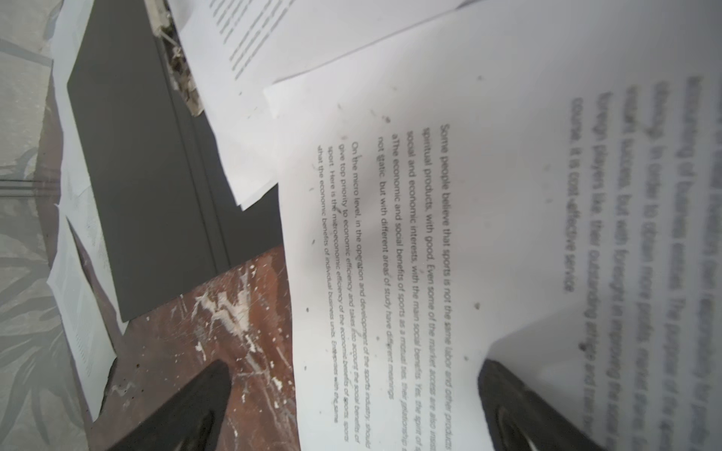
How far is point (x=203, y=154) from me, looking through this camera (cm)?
Approximately 18.4cm
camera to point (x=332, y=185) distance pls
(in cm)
Approximately 12.4cm
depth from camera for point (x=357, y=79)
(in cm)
Approximately 11.1cm
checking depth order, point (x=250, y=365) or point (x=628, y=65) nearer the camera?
Point (x=628, y=65)
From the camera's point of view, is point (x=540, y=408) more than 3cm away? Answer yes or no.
Yes
